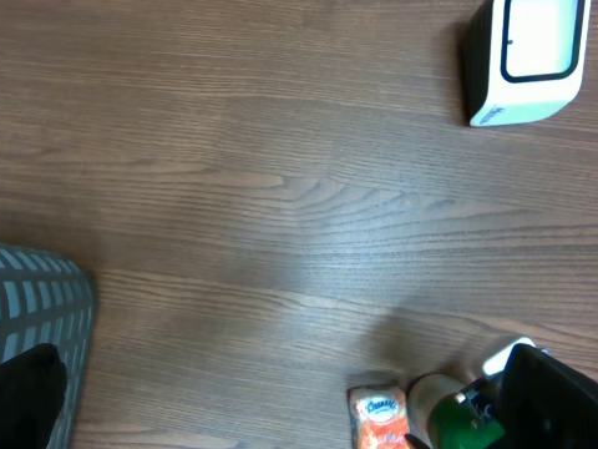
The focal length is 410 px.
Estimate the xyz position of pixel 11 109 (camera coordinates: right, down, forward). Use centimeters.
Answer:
(-32.8, -13.2, 43.1)

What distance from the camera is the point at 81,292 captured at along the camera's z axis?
0.368 metres

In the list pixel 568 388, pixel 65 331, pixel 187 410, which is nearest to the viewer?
pixel 568 388

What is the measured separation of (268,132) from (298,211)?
93 millimetres

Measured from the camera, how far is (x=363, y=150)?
17.88 inches

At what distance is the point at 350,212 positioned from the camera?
0.448m

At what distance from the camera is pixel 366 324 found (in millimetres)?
440

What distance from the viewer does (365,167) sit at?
1.486 feet

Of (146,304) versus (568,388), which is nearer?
(568,388)

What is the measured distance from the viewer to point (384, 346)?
440mm

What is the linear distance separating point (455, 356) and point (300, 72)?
0.350m

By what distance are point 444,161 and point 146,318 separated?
36.7 centimetres

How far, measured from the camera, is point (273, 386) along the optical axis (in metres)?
0.429

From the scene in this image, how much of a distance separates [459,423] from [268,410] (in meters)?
0.189

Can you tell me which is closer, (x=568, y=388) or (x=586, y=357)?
(x=568, y=388)

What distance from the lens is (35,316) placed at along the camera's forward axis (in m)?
0.272

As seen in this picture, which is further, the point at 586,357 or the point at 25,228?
the point at 586,357

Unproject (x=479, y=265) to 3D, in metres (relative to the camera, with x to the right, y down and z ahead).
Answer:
(0.192, 0.044, 0.453)

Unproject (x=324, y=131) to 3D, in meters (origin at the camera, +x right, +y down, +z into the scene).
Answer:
(0.027, -0.103, 0.453)

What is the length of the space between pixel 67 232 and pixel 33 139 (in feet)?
0.378

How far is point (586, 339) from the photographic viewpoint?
45.5 cm

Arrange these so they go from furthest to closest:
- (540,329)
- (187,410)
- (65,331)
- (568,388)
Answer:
(540,329), (187,410), (65,331), (568,388)

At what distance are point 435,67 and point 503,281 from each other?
246 mm
